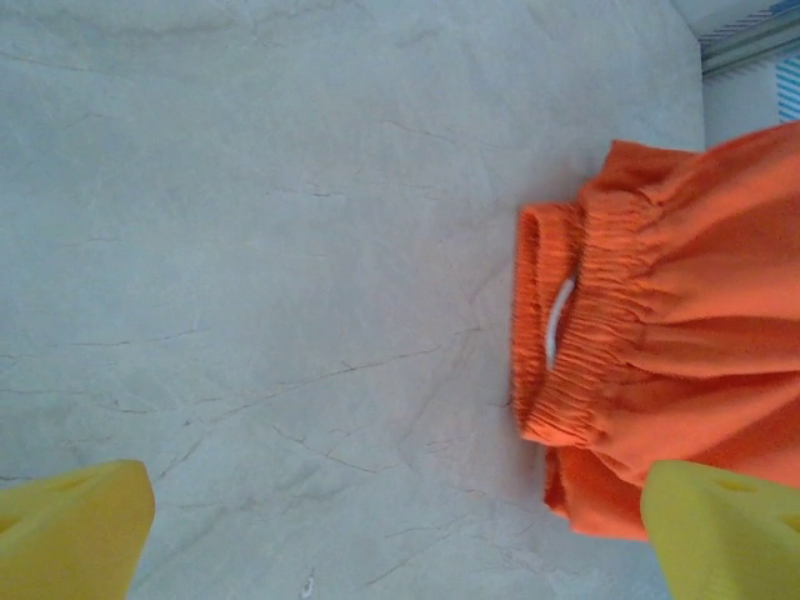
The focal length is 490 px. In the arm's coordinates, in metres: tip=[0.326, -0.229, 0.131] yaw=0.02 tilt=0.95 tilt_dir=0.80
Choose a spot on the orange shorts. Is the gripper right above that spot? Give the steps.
Orange shorts: at (676, 363)
Going straight down, the gripper lands at: (174, 438)
Gap right in the picture ≈ 0.218 m
Gap up in the picture ≈ 0.027 m
Picture right, in the arm's axes = (cos(yaw), sin(yaw)) = (cos(0.02), sin(0.02)) = (1.000, 0.020)
Picture up, in the arm's axes = (-sin(yaw), cos(yaw)) = (-0.020, 1.000)
Move = gap right · picture right + gap up · picture up = 0.218 · (1.000, 0.020) + 0.027 · (-0.020, 1.000) = (0.217, 0.031) m
Goal = tip + move = (0.326, -0.229) + (0.217, 0.031) = (0.543, -0.198) m
Length of the move = √(0.217² + 0.031²) = 0.219 m
Lined up (within 0.02 m)? 0.219 ≥ 0.02, so no
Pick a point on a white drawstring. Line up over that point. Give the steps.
White drawstring: at (568, 286)
Going straight down, the gripper lands at: (174, 438)
Gap right in the picture ≈ 0.221 m
Gap up in the picture ≈ 0.075 m
Picture right, in the arm's axes = (cos(yaw), sin(yaw)) = (cos(0.02), sin(0.02)) = (1.000, 0.020)
Picture up, in the arm's axes = (-sin(yaw), cos(yaw)) = (-0.020, 1.000)
Move = gap right · picture right + gap up · picture up = 0.221 · (1.000, 0.020) + 0.075 · (-0.020, 1.000) = (0.220, 0.079) m
Goal = tip + move = (0.326, -0.229) + (0.220, 0.079) = (0.546, -0.150) m
Length of the move = √(0.220² + 0.079²) = 0.234 m
Lined up before the move (within 0.02 m)? 0.234 ≥ 0.02, so no
